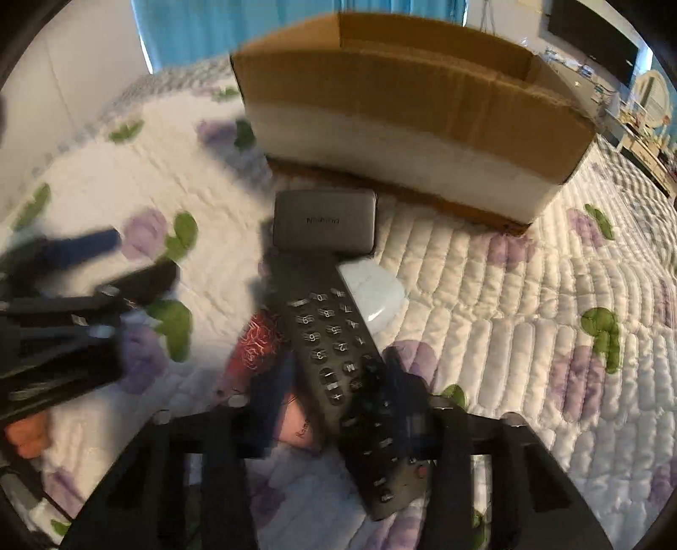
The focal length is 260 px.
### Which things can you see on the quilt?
Remote, cardboard box, dark grey block, pale rounded object, red and pink flat item

### The spot at x=300, y=218 closer than the spot at x=292, y=336? (Y/N)
N.

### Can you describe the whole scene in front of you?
I'm looking down at a white quilted cover with purple flowers and green leaves. A dark remote lies over a few small items, including a red and pink flat item, a pale rounded object and a dark grey block, with an open cardboard box behind them. Blue curtains and a dark screen are in the background, and dark gripper parts show at the edges.

### Find the distance between the red-pink card seen at x=258, y=342 and the camera. Measure in centimetres.
13.6

### Say which is nearer to the lens: the grey charger block seen at x=324, y=224 or the spot at x=480, y=483.
spot at x=480, y=483

### Need to know if the point seen at x=373, y=291 is further from the camera than the black remote seen at x=338, y=358. (Y/N)
Y.

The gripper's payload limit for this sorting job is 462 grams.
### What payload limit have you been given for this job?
462 grams

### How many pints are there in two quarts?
Four pints

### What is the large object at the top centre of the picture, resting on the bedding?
It is an open cardboard box.

